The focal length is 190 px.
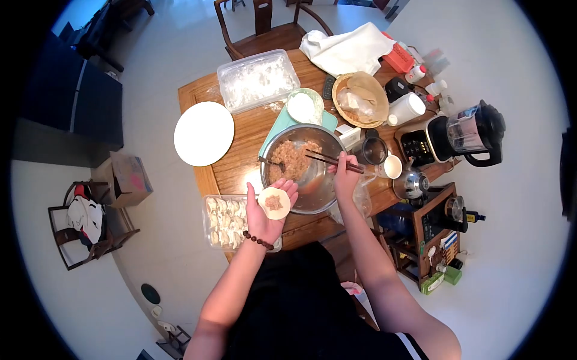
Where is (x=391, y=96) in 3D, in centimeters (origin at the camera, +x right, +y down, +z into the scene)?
(40.4, -32.9, 63.3)

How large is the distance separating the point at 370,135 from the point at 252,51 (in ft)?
3.157

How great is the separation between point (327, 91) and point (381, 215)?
100.4 centimetres

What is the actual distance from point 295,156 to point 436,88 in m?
0.897

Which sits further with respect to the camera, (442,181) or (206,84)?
(442,181)

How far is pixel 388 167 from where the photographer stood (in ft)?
2.037

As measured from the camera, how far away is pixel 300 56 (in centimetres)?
68.5

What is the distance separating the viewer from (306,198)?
2.095 ft

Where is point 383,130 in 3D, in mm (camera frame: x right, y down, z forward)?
(394, -200, 720)

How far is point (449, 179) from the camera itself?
98.0 centimetres

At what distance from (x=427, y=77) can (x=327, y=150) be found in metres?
0.871

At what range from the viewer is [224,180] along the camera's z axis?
0.629m

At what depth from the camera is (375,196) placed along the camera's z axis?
710 millimetres

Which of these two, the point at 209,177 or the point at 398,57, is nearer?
the point at 209,177

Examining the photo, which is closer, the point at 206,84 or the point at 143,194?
the point at 206,84

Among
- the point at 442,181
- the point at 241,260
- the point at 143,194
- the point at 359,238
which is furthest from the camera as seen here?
the point at 143,194

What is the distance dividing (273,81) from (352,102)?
0.310 meters

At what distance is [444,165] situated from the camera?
74.0 centimetres

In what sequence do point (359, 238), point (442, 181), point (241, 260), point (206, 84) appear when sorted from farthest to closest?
1. point (442, 181)
2. point (206, 84)
3. point (359, 238)
4. point (241, 260)

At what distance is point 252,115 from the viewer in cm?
64.7

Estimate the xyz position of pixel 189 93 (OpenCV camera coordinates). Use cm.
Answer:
(-42.7, -34.3, 62.1)

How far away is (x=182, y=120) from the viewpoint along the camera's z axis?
0.592 metres

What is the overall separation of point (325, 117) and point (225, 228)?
0.562m
